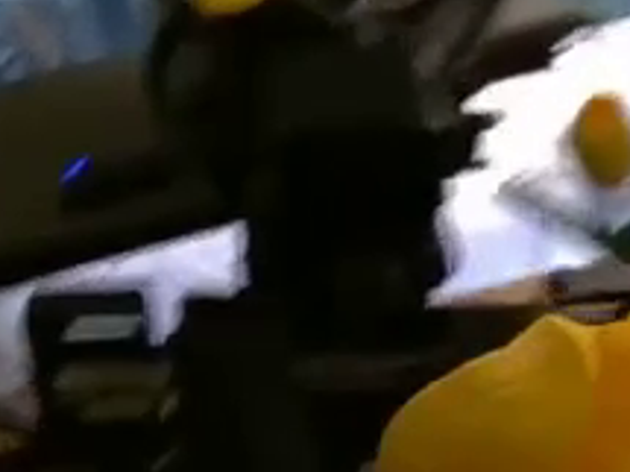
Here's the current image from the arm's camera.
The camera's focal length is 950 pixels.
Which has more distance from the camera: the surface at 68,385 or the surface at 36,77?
the surface at 36,77
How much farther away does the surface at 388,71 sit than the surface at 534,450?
7.4 inches
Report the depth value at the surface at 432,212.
10.8 inches
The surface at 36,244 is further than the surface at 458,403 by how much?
35.3 inches
